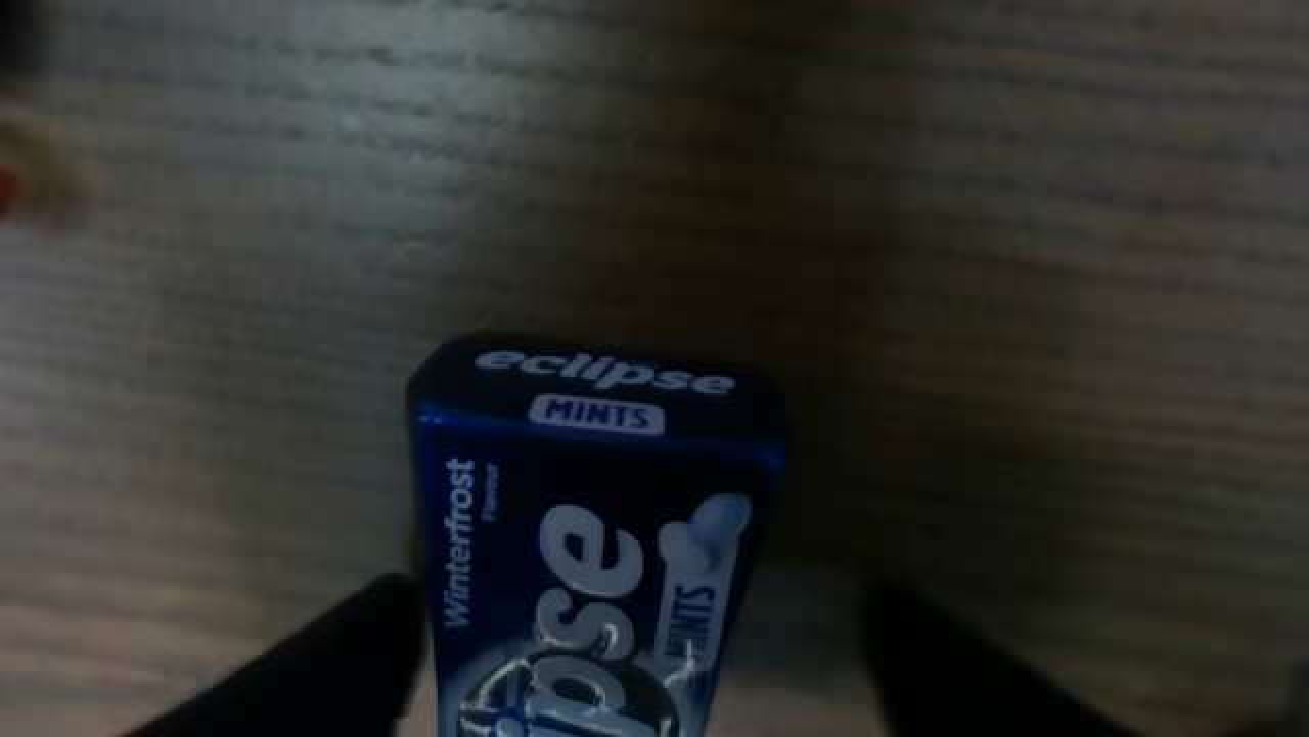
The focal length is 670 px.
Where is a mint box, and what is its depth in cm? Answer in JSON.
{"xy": [604, 510], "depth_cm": 6.8}
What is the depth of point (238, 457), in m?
0.092
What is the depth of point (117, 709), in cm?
10.6
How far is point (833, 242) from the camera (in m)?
0.077
